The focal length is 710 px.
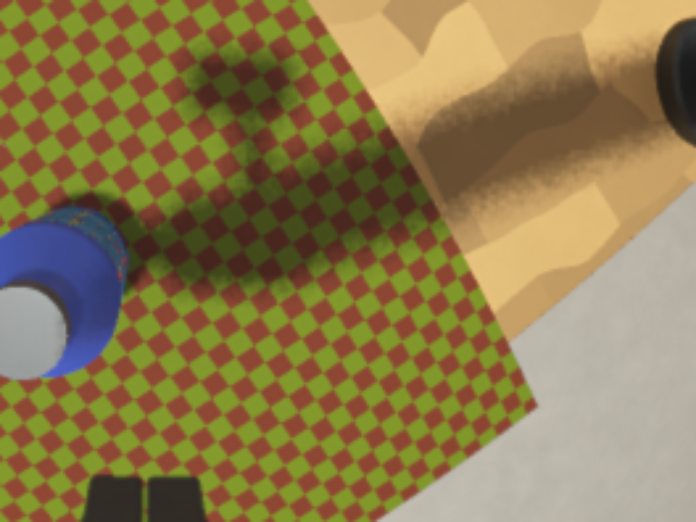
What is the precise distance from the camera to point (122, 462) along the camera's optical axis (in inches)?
14.73

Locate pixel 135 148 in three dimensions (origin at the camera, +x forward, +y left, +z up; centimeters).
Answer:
(35.3, 10.9, 6.0)

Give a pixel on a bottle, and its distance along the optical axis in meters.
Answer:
[32, 312], 0.197 meters

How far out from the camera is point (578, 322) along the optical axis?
1345mm

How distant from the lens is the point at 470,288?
1.369 ft

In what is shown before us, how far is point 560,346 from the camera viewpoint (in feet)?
4.397

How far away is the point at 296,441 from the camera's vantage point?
1.315 feet

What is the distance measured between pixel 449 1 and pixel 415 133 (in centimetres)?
8.1

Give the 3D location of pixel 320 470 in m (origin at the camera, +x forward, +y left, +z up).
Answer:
(0.408, 0.014, -0.124)

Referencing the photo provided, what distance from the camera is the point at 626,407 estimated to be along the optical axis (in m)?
1.413

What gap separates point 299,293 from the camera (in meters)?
0.389

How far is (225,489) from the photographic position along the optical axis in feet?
1.290
